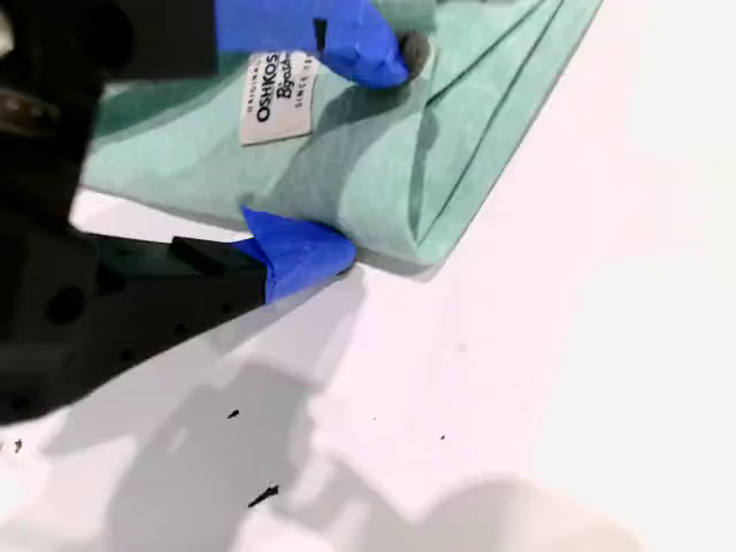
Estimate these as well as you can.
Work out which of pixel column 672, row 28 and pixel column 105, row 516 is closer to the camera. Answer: pixel column 672, row 28
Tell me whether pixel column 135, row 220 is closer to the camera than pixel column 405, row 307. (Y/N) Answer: N
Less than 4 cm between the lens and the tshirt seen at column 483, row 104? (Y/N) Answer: N
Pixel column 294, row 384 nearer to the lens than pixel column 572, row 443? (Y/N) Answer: N
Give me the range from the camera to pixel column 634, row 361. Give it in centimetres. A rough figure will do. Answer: 7 cm
